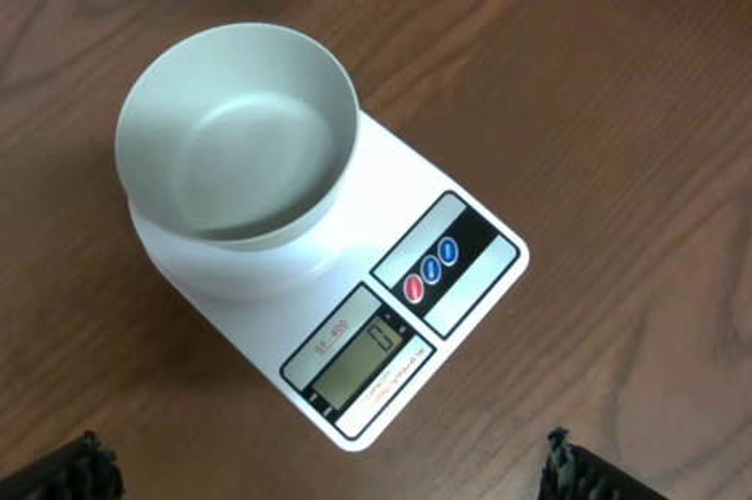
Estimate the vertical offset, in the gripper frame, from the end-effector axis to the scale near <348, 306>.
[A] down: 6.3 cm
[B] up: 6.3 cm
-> A
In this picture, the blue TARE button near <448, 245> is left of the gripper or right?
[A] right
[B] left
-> A
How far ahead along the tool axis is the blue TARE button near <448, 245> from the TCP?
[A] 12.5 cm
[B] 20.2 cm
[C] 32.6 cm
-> B
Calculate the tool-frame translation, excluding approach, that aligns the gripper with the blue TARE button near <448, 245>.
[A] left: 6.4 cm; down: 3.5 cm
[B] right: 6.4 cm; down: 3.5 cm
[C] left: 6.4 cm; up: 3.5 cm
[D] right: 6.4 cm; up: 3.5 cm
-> B
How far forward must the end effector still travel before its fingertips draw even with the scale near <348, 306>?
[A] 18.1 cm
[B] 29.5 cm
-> A
